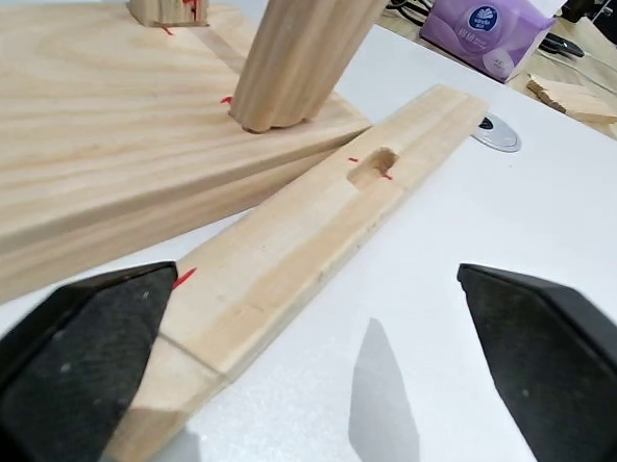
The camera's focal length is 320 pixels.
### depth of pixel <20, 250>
0.094 m

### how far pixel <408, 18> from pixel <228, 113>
0.377 m

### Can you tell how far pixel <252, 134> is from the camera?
0.147 m

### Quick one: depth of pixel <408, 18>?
0.416 m

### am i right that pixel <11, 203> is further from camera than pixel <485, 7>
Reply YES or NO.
NO

